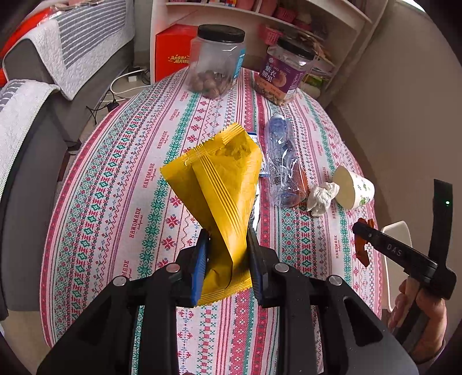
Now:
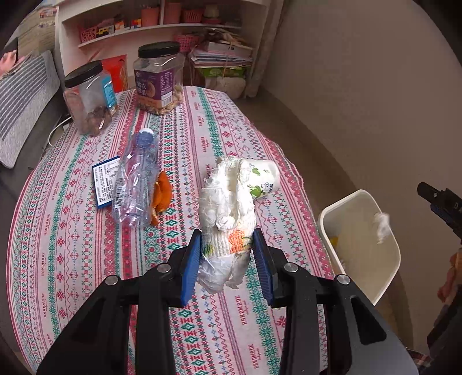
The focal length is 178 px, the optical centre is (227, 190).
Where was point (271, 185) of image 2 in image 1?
[369, 199]
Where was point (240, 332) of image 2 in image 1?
hidden
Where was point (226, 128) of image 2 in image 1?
[332, 140]
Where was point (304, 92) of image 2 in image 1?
[370, 121]
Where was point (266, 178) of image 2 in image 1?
[368, 194]
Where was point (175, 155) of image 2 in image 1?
[299, 150]
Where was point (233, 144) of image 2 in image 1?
[337, 156]
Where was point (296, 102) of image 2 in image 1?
[360, 127]
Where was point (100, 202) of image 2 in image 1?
hidden
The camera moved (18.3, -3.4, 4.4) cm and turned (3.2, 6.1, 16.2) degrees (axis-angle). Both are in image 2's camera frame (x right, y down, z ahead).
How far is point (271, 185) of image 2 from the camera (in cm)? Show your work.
Match in image 1: (369, 199)
Lens distortion: too large to triangulate
Estimated depth ≈ 25.6 cm
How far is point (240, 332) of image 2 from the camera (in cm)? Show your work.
Match in image 1: hidden, so can't triangulate
Estimated depth ≈ 17.1 cm
